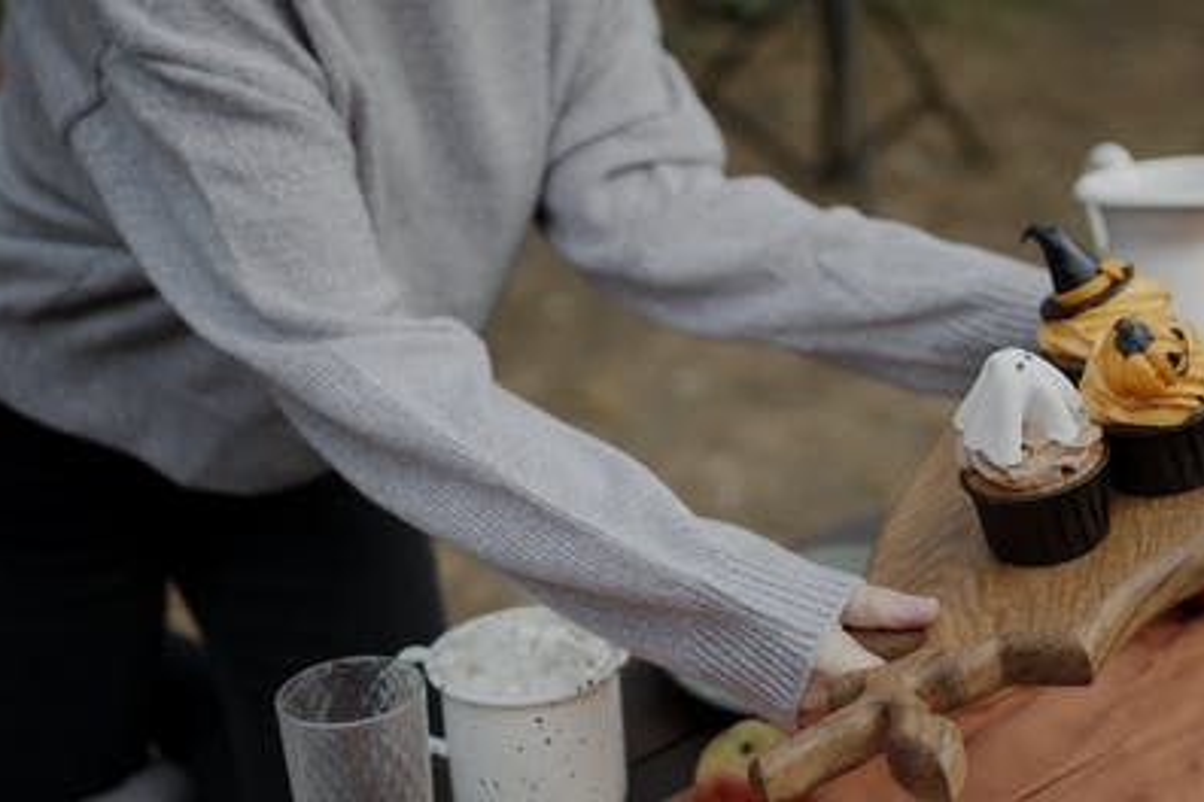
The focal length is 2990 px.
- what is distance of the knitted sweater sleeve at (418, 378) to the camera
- about 136.5 cm
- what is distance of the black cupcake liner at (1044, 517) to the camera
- about 134.1 cm
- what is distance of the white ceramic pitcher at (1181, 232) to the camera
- about 163.8 cm
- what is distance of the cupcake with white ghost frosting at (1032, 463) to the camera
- about 134.0 cm
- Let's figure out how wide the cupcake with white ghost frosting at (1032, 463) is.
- about 6.5 cm
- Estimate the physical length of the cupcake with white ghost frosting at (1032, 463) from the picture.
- about 9.8 cm
